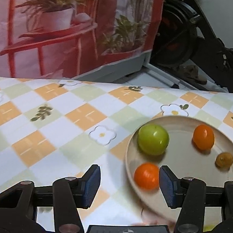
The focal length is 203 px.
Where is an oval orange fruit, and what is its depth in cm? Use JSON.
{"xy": [203, 137], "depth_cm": 31.6}
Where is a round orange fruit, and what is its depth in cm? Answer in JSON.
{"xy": [146, 176], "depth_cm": 25.0}
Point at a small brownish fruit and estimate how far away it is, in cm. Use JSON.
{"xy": [224, 159], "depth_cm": 29.2}
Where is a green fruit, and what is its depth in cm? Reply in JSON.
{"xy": [153, 139], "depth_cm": 28.4}
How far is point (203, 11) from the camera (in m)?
1.28
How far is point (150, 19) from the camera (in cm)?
110.4
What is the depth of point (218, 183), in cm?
28.4
